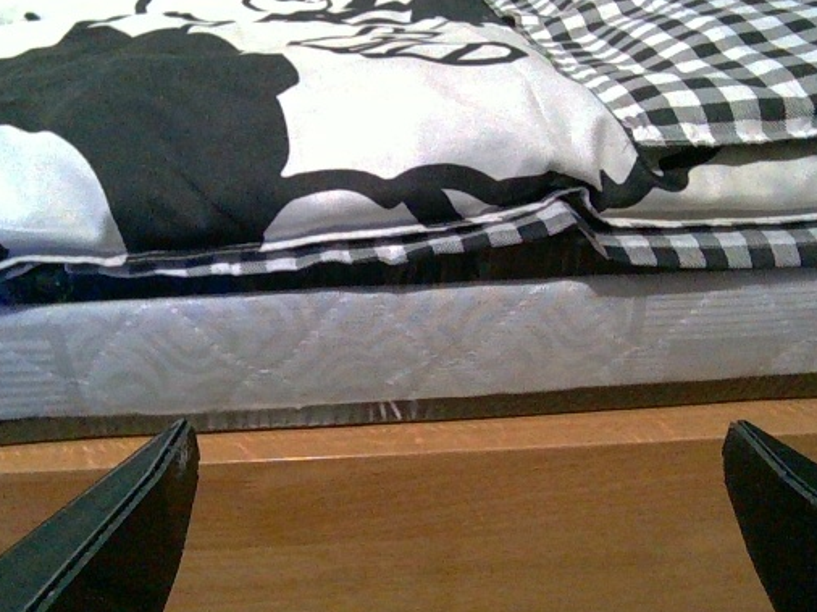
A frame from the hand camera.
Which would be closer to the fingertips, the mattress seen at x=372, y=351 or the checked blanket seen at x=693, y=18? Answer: mattress
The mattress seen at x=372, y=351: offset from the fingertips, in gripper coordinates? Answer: left: 21 mm / down: 81 mm / forward: 144 mm
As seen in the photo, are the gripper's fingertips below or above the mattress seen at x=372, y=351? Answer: below
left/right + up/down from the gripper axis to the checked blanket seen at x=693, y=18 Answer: right: 139 mm / up: 32 mm
